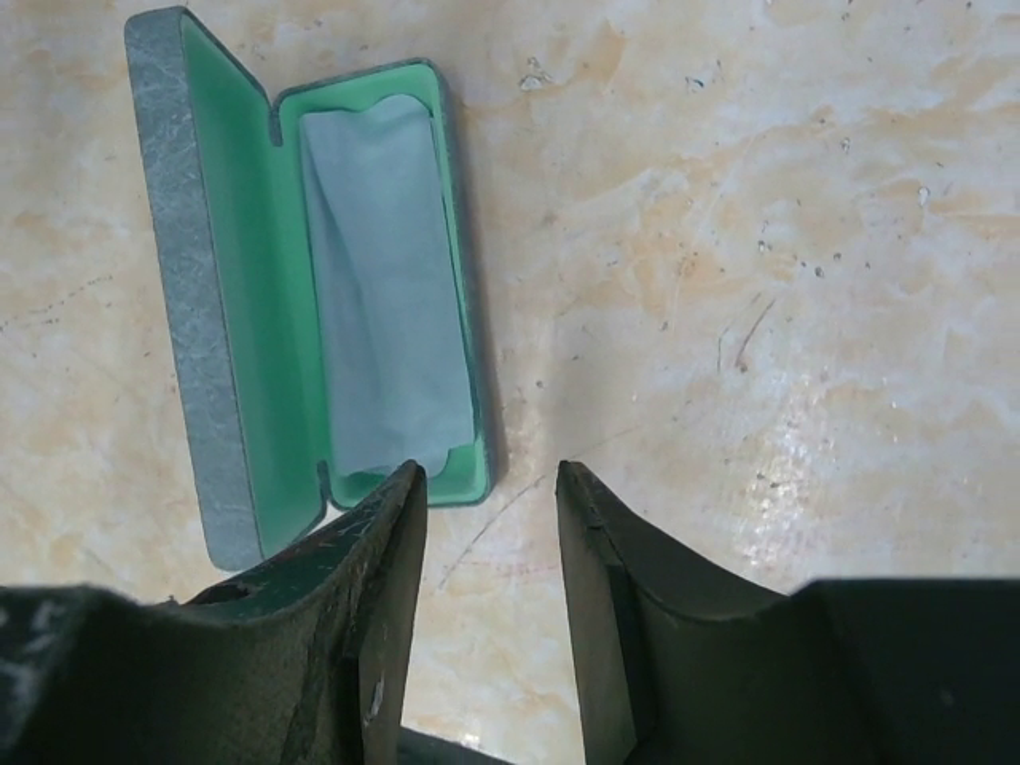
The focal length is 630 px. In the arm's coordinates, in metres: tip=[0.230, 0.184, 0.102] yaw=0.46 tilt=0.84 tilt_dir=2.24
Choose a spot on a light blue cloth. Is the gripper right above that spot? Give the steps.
Light blue cloth: pixel (399, 389)
Going straight down, the gripper lands at: (551, 429)
Gap right in the picture ≈ -0.059 m
Gap up in the picture ≈ 0.015 m
Picture right, in the arm's axes = (cos(yaw), sin(yaw)) = (cos(0.46), sin(0.46)) = (0.896, 0.444)
Picture up, in the arm's axes = (-sin(yaw), cos(yaw)) = (-0.444, 0.896)
Move = gap right × picture right + gap up × picture up = -0.059 × (0.896, 0.444) + 0.015 × (-0.444, 0.896) = (-0.060, -0.013) m
Goal = tip + move = (0.230, 0.184) + (-0.060, -0.013) = (0.170, 0.171) m
Length of the move = √((-0.060)² + (-0.013)²) = 0.061 m
Lined up (within 0.02 m)? 0.061 ≥ 0.02, so no
